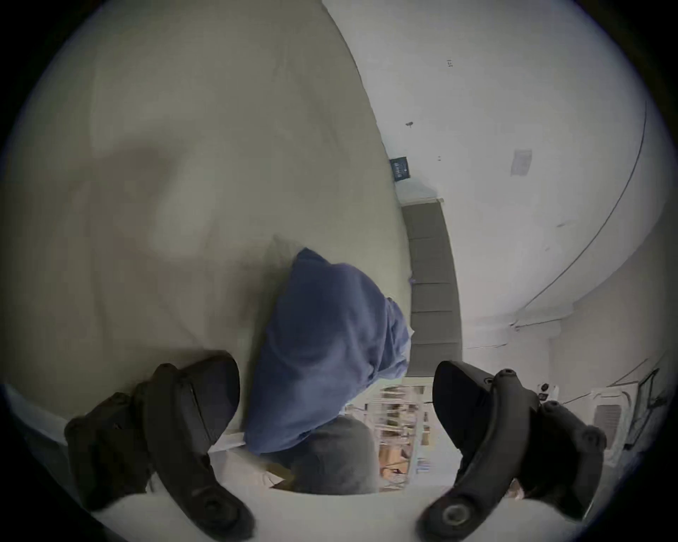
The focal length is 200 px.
What's the spatial distance between the spot at pixel x=406, y=245 and the spot at pixel x=325, y=185?
A) 0.955 metres
B) 0.168 metres
C) 0.299 metres
D) 0.535 metres
A)

When you look at this picture and think about how far things are from the camera, which would you say is nearer, the spot at pixel x=325, y=185 or the spot at pixel x=406, y=245?
A) the spot at pixel x=406, y=245
B) the spot at pixel x=325, y=185
B)

depth from camera for the spot at pixel x=213, y=124
A) 0.075 metres
B) 0.052 metres
A)

Find the distance between the spot at pixel x=265, y=261 and the camera.
A) 0.076 metres
B) 0.119 metres
B)

Report the depth value at the spot at pixel x=435, y=139.
A) 0.928 metres
B) 1.325 metres
C) 0.455 metres
D) 0.649 metres
A)

Give me the depth of the spot at pixel x=442, y=185.
A) 1.214 metres
B) 2.235 metres
A)

Depth of the spot at pixel x=364, y=176 from the viewer?
A) 0.373 metres
B) 0.099 metres
C) 0.722 metres
D) 0.193 metres
A)

